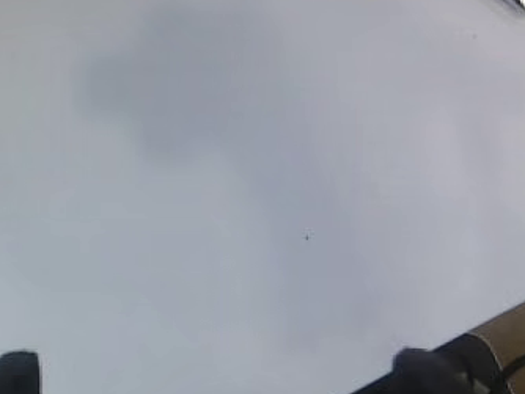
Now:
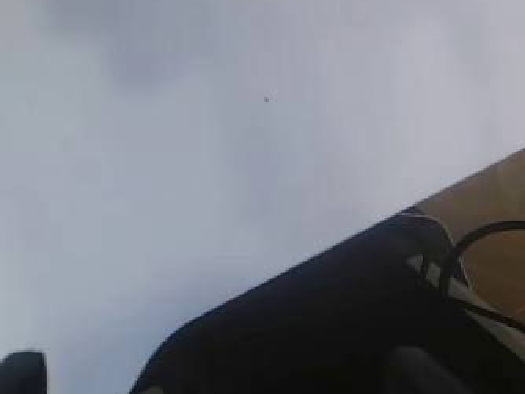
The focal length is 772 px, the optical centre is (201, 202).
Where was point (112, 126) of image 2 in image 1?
[161, 265]
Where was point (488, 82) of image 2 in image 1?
[522, 219]
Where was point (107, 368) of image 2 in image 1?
out of view
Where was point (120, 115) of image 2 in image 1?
[168, 254]
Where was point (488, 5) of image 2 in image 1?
[517, 146]
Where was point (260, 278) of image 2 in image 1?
out of view
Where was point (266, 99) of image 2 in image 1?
[307, 237]
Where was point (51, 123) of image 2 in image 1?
[104, 263]
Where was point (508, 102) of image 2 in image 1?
out of view
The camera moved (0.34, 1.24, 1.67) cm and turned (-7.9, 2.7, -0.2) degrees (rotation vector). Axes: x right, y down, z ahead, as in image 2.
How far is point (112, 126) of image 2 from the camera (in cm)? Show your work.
Same point in image 1: (161, 265)
Lens distortion: small
With the camera's turn undone = (161, 265) rotated by (7.9, -2.7, 0.2) degrees = (124, 158)
Disparity in y = 158 - 126 = 32 px
Pixels from centre = 158 - 202 = -44 px
Depth = (focal length * move down - pixels from centre * move ahead) / disparity = (772 * 1.24 - (-44) * 1.67) / 32 = (957.28 - (-73.48)) / 32 = 1030.76 / 32 = 32.2 cm
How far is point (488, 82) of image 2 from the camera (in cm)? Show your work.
Same point in image 1: (522, 219)
Lens distortion: small
With the camera's turn undone = (522, 219) rotated by (7.9, -2.7, 0.2) degrees = (482, 114)
Disparity in y = 114 - 82 = 32 px
Pixels from centre = 114 - 202 = -88 px
Depth = (focal length * move down - pixels from centre * move ahead) / disparity = (772 * 1.24 - (-88) * 1.67) / 32 = (957.28 - (-146.96)) / 32 = 1104.24 / 32 = 34.5 cm
